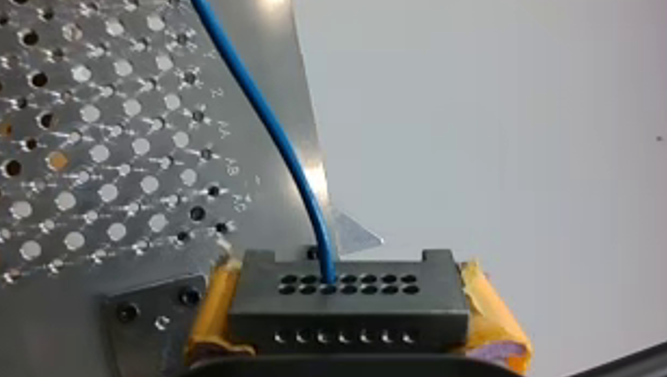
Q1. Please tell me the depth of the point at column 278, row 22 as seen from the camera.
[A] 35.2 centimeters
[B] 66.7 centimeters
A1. A

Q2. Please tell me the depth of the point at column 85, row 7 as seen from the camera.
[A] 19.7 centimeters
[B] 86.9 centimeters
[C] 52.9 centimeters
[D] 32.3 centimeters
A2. D

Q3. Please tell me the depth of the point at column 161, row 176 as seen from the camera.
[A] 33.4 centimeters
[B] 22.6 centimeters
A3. A

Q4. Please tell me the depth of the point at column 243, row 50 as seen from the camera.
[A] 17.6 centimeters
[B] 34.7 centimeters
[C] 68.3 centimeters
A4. B

